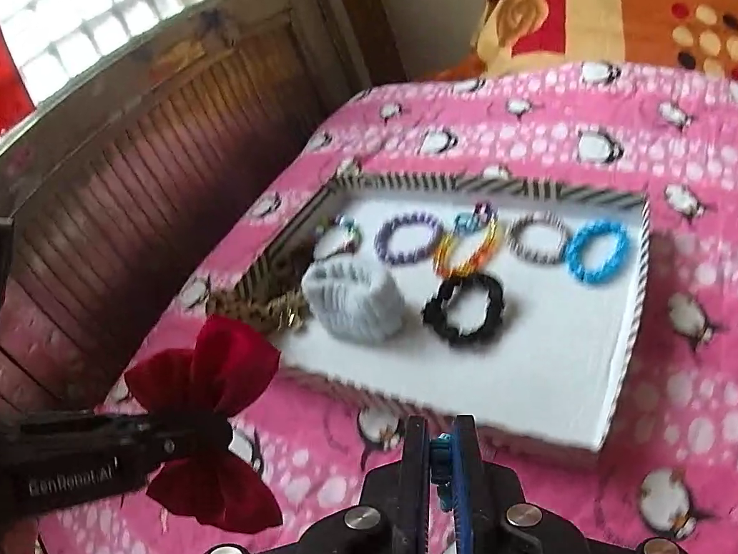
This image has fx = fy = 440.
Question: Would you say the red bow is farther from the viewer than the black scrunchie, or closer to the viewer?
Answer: closer

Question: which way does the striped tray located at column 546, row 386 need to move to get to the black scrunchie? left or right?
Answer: left

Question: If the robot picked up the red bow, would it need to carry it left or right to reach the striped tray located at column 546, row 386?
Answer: right

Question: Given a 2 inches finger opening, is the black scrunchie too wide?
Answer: yes

